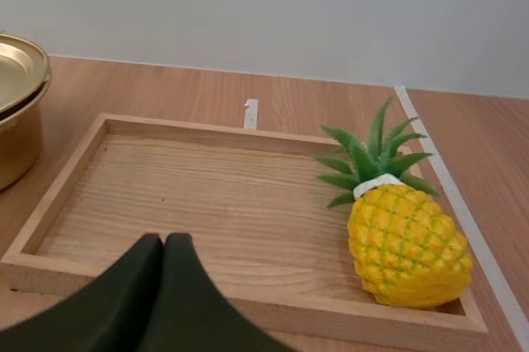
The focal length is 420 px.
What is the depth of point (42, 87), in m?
0.30
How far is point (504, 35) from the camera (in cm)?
42.1
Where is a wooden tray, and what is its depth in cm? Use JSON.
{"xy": [239, 188], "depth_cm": 31.0}
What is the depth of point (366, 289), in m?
0.22
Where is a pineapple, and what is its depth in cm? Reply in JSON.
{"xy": [408, 247], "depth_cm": 20.4}
